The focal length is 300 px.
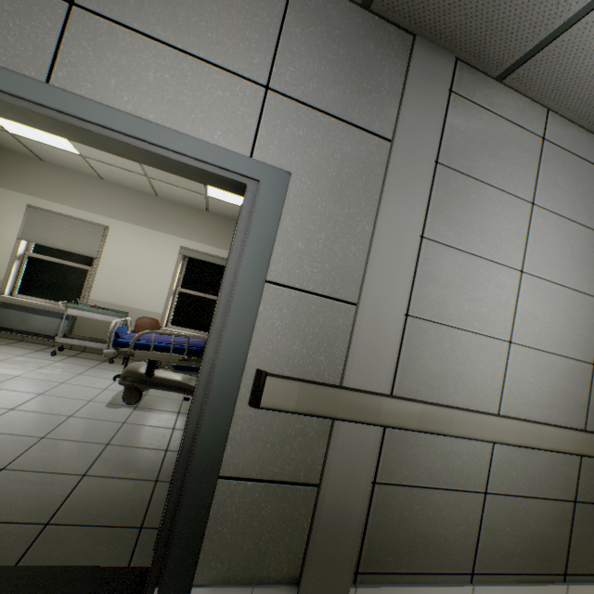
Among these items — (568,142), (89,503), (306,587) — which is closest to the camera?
(306,587)

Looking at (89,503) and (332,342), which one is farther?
(89,503)

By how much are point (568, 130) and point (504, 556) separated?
2.97 m

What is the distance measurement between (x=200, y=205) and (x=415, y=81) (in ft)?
16.4

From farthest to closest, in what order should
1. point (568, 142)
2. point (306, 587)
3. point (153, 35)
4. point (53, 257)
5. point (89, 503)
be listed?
point (53, 257) → point (568, 142) → point (89, 503) → point (306, 587) → point (153, 35)

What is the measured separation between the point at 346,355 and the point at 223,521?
40.6 inches

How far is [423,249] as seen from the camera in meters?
1.81

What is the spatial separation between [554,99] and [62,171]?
723 centimetres

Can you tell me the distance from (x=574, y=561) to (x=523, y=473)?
818 millimetres

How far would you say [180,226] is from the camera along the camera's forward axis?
20.2ft

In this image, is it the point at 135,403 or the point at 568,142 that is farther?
the point at 135,403

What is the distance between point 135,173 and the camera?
507cm

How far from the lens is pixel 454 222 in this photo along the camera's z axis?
6.16 feet

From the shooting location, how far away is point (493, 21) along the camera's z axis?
1646 millimetres

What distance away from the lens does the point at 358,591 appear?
162 cm

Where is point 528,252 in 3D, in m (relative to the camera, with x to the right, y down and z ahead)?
(1.59, -0.30, 2.04)

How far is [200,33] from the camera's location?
4.91ft

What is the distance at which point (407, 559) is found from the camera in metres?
1.73

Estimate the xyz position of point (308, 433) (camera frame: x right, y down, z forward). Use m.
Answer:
(0.06, 0.74, 1.60)

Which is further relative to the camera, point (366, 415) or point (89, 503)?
point (89, 503)

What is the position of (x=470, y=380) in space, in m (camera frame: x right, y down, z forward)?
(1.10, 0.53, 1.88)

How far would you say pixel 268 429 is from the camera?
1.54 meters

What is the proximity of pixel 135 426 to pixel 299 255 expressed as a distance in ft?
9.07
